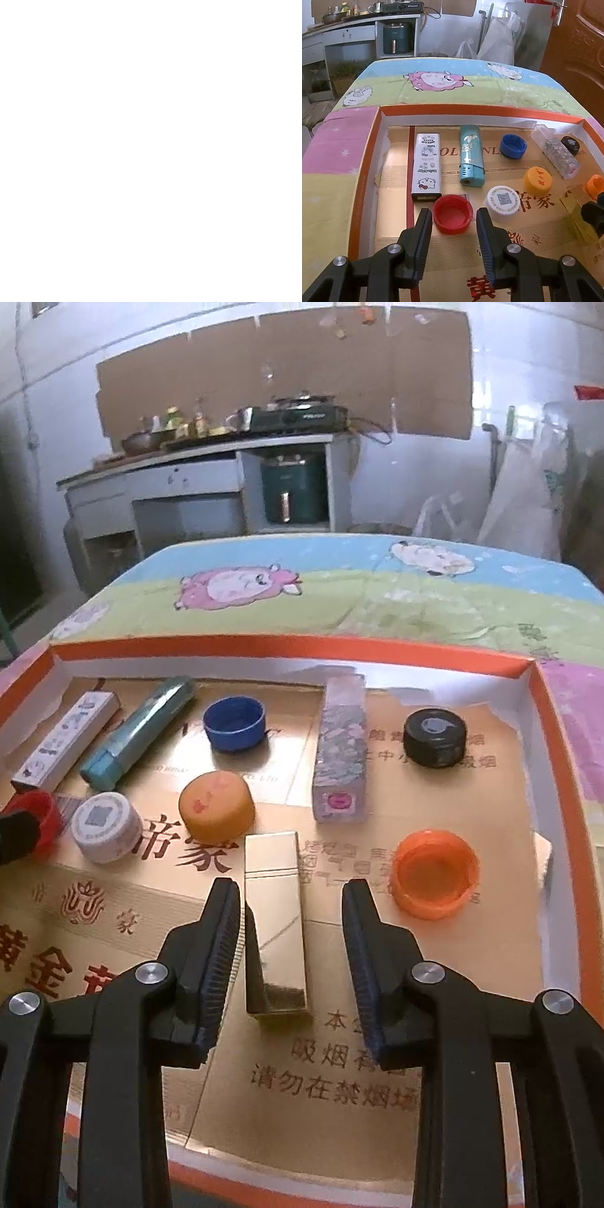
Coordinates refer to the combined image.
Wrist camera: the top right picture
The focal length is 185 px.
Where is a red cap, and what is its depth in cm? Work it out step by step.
Pixel: (452, 216)
Endpoints: (453, 194), (453, 234)
Apparent size = 234 - 194 = 40 px
True size ≈ 3.1 cm
Distance from the camera = focal length × true size / apparent size = 185 × 3.1 / 40 = 14.3 cm
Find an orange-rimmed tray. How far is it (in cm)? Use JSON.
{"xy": [361, 166], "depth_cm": 13.1}
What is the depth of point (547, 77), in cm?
47.7
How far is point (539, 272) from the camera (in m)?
0.061
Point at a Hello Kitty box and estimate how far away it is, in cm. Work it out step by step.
Pixel: (426, 166)
Endpoints: (413, 167), (440, 167)
Apparent size = 440 - 413 = 27 px
True size ≈ 2.4 cm
Distance from the camera = focal length × true size / apparent size = 185 × 2.4 / 27 = 16.4 cm
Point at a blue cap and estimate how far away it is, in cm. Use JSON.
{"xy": [512, 146], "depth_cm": 20.2}
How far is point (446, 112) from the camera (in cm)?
20.7
